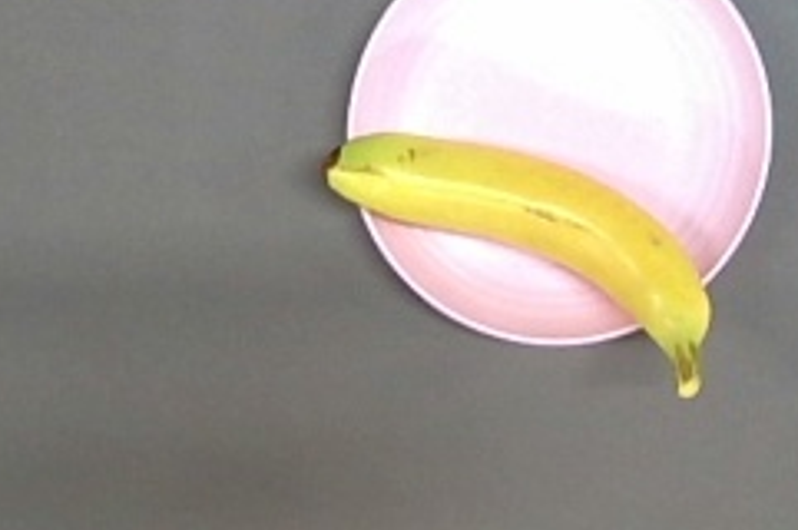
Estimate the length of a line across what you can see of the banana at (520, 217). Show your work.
Actual size: about 17.1 cm
Edges: (377, 133), (706, 327)
Size in pixels = sqrt((706 - 377)^2 + (327 - 133)^2) = 382 px
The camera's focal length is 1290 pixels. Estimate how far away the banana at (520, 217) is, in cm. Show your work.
Depth = focal length * actual size / size in pixels = 1290 * 17.1 / 382 = 57.7 cm
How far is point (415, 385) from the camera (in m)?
0.645
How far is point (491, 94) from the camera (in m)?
0.611
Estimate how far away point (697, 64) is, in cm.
60.3
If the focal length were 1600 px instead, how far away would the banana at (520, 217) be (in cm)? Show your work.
Depth = focal length * actual size / size in pixels = 1600 * 17.1 / 382 = 71.6 cm
